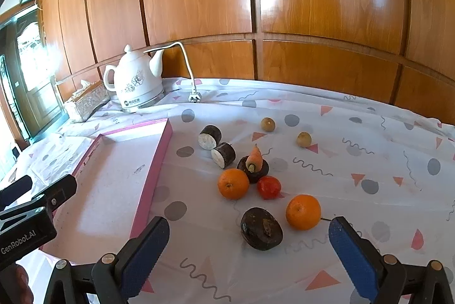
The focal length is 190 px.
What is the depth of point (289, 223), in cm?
20.8
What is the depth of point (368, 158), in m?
0.300
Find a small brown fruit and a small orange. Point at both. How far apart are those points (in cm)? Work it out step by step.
Small brown fruit: pixel (304, 139), depth ~ 31.9 cm
Small orange: pixel (304, 209), depth ~ 19.9 cm
Difference in the image plane ~ 9.4 cm
Depth difference = 31.9 - 19.9 = 12.0 cm
Straight-line distance = sqrt(difference in the image plane**2 + depth difference**2) = sqrt(9.4**2 + 12.0**2) = 15.2 cm
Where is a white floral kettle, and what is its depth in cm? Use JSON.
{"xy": [137, 86], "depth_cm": 44.8}
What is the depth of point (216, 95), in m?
0.499
